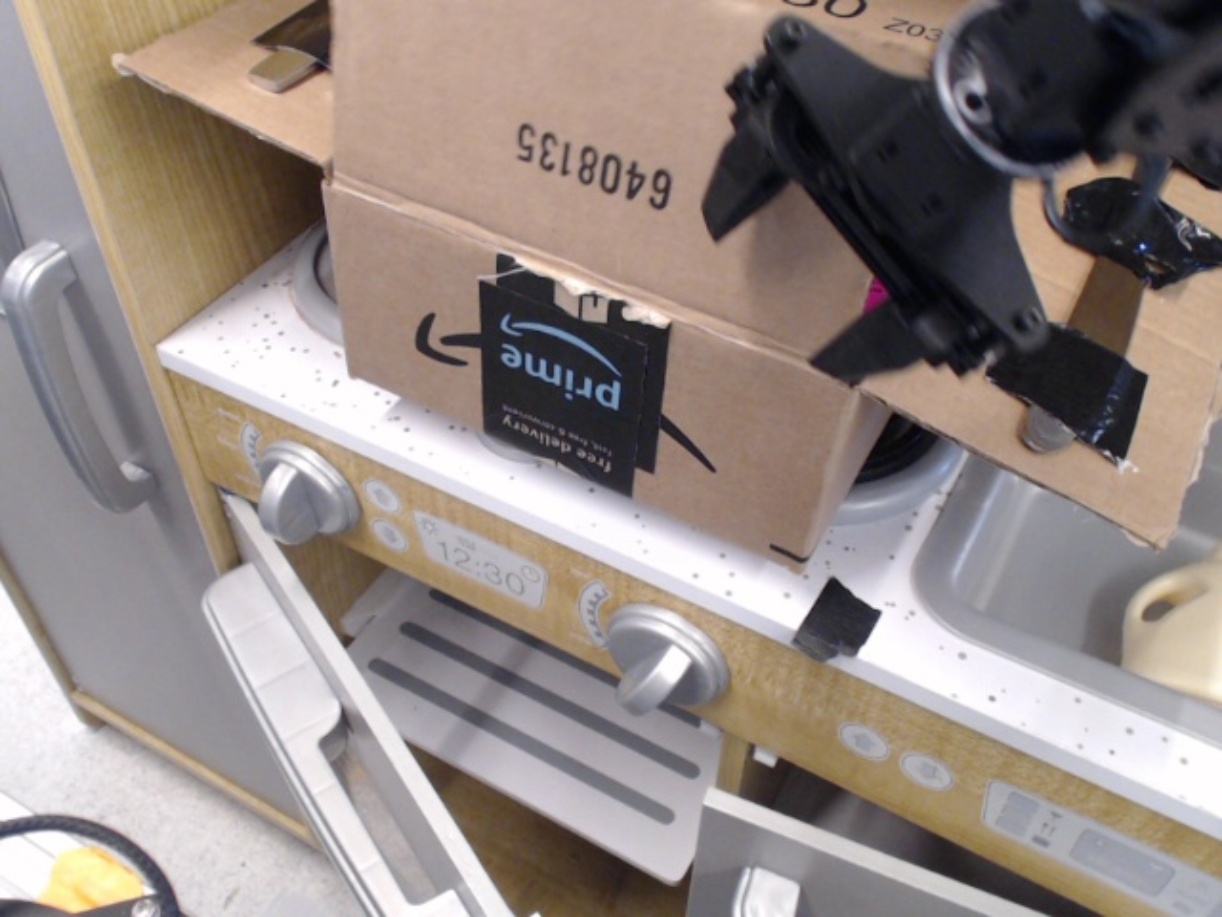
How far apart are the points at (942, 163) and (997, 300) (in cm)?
4.3
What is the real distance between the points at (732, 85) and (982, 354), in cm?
9.6
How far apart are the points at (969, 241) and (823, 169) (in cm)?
4.2
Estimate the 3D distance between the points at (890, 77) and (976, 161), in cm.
6.0
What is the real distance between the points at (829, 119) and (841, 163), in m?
0.011
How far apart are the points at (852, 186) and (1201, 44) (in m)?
0.116
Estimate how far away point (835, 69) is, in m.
0.287
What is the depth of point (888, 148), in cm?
26.9
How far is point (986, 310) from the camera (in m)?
0.285
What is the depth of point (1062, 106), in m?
0.225
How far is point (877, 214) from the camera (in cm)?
28.2
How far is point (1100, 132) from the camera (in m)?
0.223
